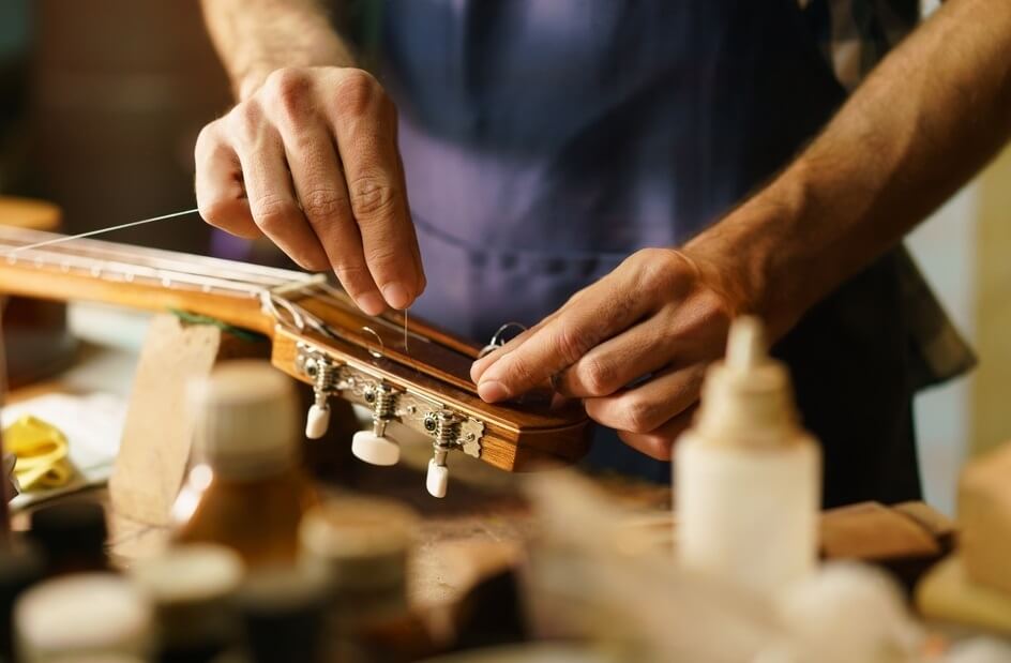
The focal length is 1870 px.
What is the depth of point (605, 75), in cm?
109.7
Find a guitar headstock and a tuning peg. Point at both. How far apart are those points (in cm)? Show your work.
Guitar headstock: at (421, 393), depth ≈ 87.4 cm
Tuning peg: at (319, 393), depth ≈ 91.1 cm
Offset across the image ≈ 5.1 cm
Depth offset = 91.1 − 87.4 = 3.7 cm
Straight-line distance = √(offset across the image² + depth offset²) = √(5.1² + 3.7²) = 6.3 cm
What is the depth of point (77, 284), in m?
1.092
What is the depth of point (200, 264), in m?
1.050
